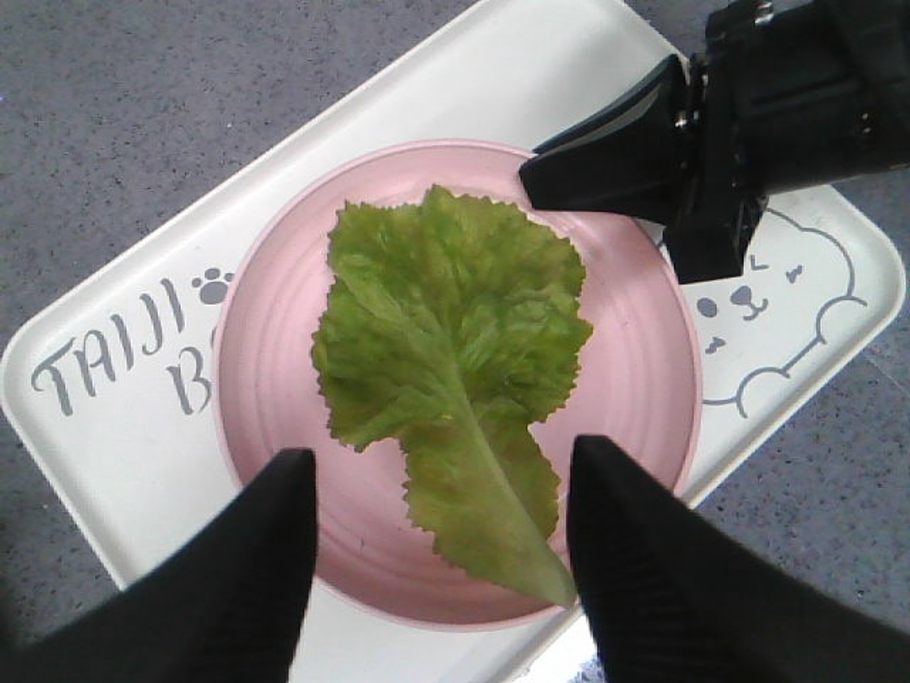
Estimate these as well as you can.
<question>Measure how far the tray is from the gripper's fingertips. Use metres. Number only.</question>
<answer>0.272</answer>
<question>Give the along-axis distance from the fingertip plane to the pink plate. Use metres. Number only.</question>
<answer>0.179</answer>
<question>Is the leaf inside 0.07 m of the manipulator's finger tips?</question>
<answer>No</answer>
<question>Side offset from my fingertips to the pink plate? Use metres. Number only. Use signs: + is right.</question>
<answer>0.092</answer>
